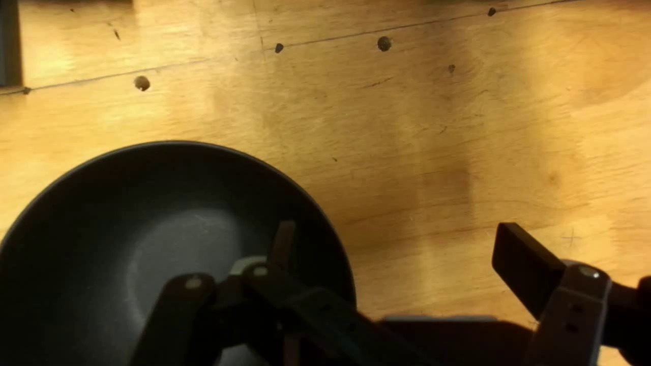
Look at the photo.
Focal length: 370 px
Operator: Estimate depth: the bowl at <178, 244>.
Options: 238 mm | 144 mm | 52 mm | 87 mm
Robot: 238 mm
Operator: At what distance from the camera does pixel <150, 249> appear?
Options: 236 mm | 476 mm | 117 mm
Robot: 236 mm
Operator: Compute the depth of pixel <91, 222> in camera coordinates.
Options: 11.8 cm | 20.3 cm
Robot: 20.3 cm
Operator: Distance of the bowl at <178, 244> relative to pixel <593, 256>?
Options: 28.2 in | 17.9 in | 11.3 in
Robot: 11.3 in
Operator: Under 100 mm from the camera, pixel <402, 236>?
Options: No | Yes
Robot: No
